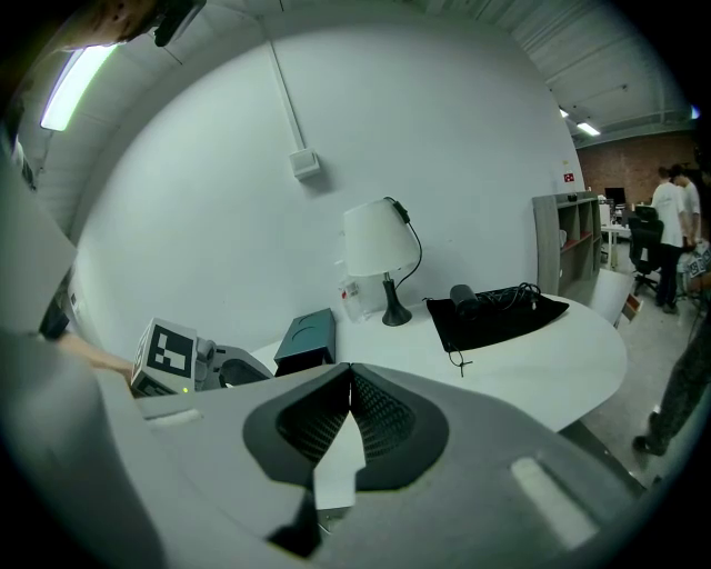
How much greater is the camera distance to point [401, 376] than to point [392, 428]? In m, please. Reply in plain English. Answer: It's 0.023 m deeper.
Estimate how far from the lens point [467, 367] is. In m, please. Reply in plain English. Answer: I'd estimate 0.277 m.
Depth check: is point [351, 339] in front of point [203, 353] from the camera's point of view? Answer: No.
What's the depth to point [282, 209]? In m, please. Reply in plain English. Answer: It's roughly 0.536 m from the lens.
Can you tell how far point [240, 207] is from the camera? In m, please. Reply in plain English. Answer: About 0.524 m.
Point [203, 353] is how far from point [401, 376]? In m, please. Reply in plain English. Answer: Estimated: 0.235 m.
